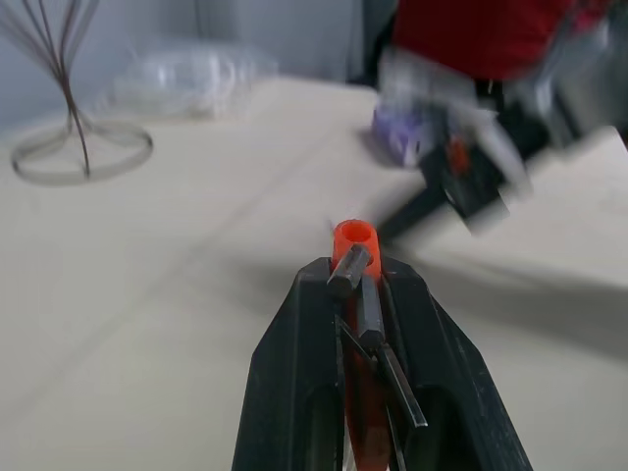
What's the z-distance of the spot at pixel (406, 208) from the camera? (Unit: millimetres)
approximately 275 millimeters
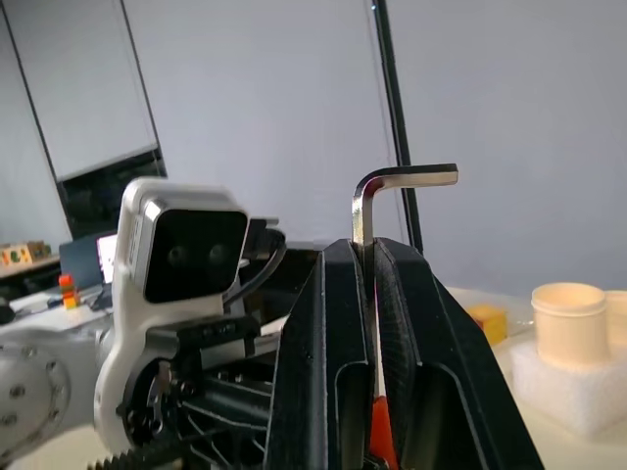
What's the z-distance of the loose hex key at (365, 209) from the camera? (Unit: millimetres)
approximately 98 millimeters
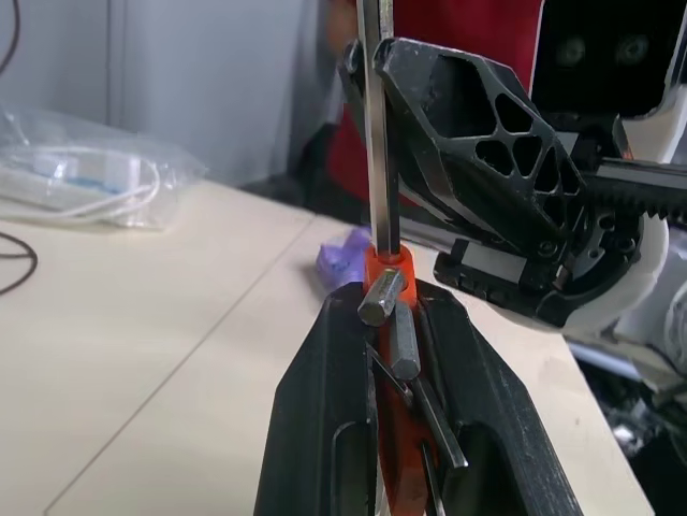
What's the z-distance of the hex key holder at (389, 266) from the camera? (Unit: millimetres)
approximately 79 millimeters
